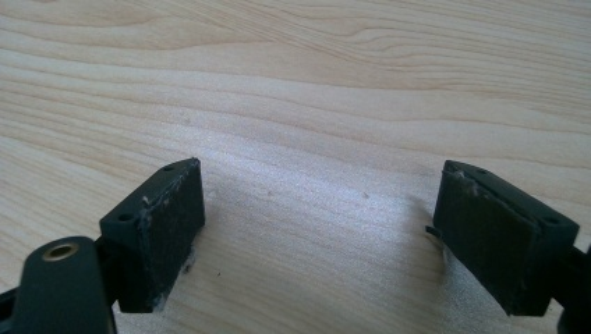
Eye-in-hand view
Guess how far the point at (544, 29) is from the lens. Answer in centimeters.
I'd estimate 14.4 cm.
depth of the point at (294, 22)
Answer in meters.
It's about 0.146 m away.
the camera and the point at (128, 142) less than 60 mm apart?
No.
